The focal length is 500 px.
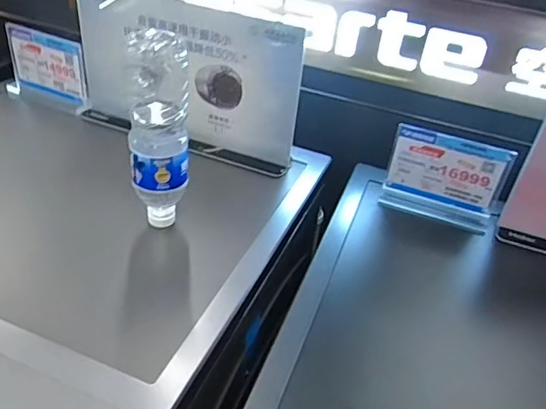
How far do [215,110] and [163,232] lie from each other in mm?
226

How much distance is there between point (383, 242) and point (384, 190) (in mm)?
96

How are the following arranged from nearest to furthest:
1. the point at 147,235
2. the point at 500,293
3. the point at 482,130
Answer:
the point at 147,235, the point at 500,293, the point at 482,130

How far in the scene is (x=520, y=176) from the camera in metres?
0.644

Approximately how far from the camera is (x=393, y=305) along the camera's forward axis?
33.63 inches

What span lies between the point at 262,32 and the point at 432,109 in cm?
33.2

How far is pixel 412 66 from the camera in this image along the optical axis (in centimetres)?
78.4

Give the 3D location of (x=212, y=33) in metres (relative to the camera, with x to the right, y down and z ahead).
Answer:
(-0.082, -0.235, 0.681)

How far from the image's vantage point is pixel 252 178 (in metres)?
0.752

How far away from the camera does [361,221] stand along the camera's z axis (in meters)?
0.773

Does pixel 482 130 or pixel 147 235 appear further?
pixel 482 130

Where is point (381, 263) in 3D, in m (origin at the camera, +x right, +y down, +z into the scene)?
(0.176, 0.097, 0.808)

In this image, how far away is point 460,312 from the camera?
0.778 meters

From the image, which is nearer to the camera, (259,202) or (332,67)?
(259,202)

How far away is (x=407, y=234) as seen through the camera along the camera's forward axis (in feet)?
2.393

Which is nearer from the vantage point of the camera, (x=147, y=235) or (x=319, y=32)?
(x=147, y=235)

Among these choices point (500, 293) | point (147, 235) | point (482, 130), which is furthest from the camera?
point (482, 130)

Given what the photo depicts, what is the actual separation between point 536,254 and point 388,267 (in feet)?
0.752

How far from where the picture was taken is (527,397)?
79.1 cm

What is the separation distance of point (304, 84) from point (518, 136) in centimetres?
36.8

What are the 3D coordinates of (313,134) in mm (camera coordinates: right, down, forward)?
(75, -132, 931)

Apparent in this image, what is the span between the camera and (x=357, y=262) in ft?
2.735

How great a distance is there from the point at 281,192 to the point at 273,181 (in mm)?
21
